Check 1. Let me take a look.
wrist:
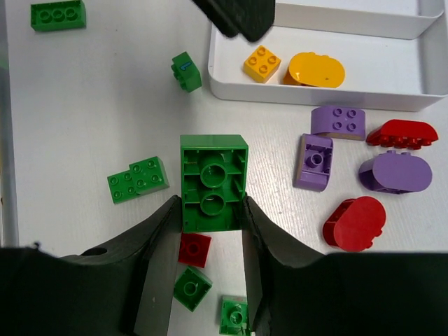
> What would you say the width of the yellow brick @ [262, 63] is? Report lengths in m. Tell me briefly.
Maybe 0.035 m.
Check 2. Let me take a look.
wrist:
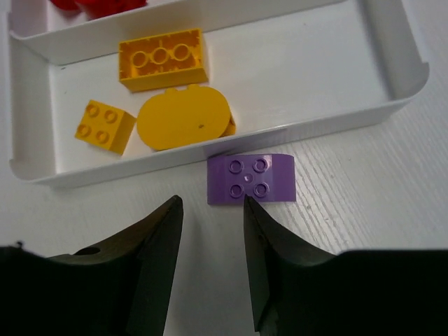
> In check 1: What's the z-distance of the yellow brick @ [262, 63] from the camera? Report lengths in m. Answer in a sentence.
It's 0.318 m away.
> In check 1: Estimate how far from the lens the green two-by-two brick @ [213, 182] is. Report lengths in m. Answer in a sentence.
I'd say 0.133 m.
